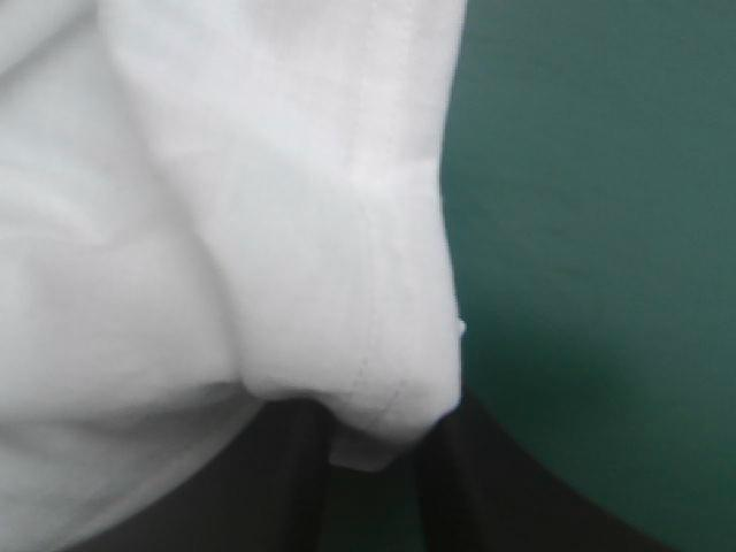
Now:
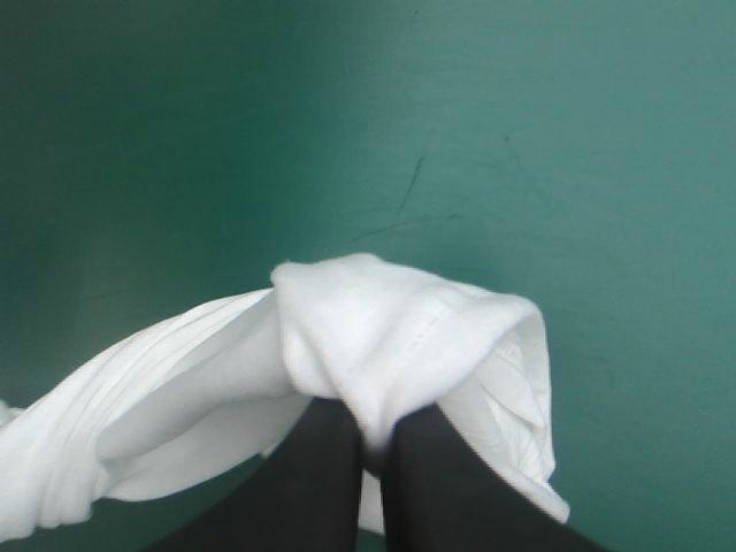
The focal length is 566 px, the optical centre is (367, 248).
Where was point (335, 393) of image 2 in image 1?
moved
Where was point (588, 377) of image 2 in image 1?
[579, 292]
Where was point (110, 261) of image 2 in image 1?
out of view
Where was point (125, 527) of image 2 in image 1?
out of view
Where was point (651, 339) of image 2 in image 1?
[712, 216]
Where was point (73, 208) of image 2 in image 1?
out of view
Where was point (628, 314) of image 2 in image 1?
[673, 163]
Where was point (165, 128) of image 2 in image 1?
out of view
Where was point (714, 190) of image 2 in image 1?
out of view
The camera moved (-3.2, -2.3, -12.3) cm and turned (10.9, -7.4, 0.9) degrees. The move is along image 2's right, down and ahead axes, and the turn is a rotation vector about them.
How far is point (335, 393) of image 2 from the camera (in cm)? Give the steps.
In image 1: it moved, so can't triangulate
Depth ≈ 10.0 cm
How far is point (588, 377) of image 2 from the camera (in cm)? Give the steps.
In image 1: (579, 292)
Lens distortion: small
Without the rotation = (579, 292) rotated by (-10.9, 7.4, -0.9) degrees = (678, 405)
Disparity in x = 678 - 588 = 90 px
Pixels from centre = 678 - 367 = 311 px
Depth = (focal length * move right - pixels from centre * move ahead) / disparity = (566 * (-3.2) - 311 * (-12.3)) / 90 = (-1811.2 - (-3825.3)) / 90 = 2014.1 / 90 = 22.4 cm
